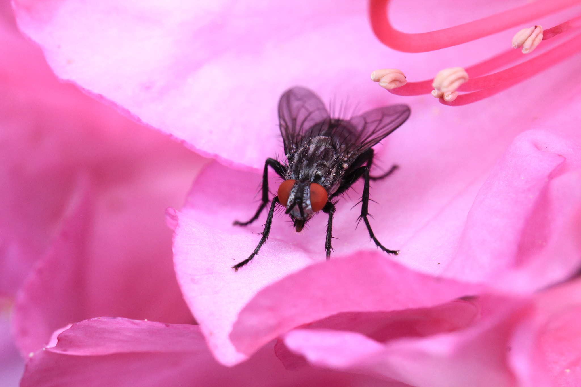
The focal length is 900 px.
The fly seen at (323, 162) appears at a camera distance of 5 cm.
